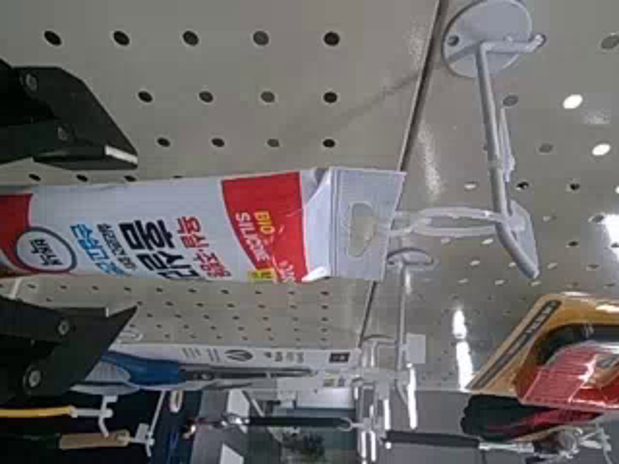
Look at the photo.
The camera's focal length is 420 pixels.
In camera coordinates, the bare white hook at (498, 169) has a depth of 0.127 meters.
In camera coordinates, the spot at (327, 379) has a depth of 0.290 meters.
In camera coordinates, the spot at (428, 140) has a depth of 0.213 meters.
